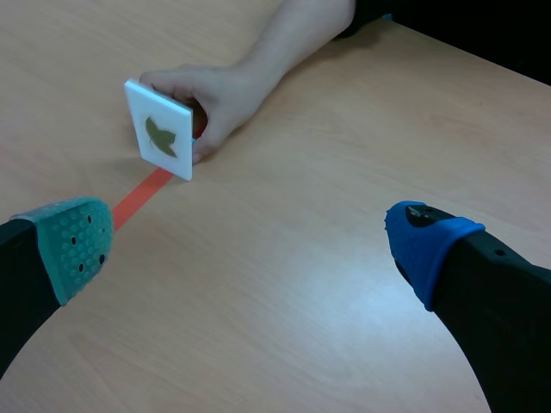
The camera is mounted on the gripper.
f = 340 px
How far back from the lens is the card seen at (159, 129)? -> The card seen at (159, 129) sits 0.306 m from the camera.
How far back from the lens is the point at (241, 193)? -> The point at (241, 193) sits 0.356 m from the camera.
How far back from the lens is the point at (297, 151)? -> The point at (297, 151) sits 0.395 m from the camera.
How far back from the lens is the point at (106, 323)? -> The point at (106, 323) sits 0.275 m from the camera.
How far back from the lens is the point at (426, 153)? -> The point at (426, 153) sits 0.419 m from the camera.
